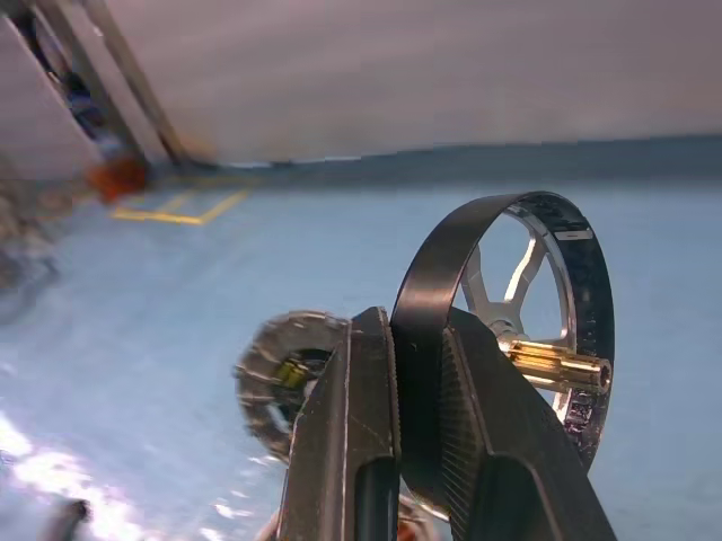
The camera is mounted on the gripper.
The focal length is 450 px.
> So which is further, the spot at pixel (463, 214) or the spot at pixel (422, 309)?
the spot at pixel (463, 214)
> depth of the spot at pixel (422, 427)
3.2 inches
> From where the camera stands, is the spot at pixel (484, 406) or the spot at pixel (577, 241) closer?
the spot at pixel (484, 406)
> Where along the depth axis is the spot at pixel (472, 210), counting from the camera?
4.4 inches
